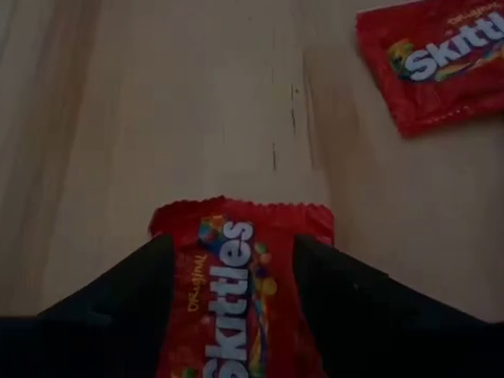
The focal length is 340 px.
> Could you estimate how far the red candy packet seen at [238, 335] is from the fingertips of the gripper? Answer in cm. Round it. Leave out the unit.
3
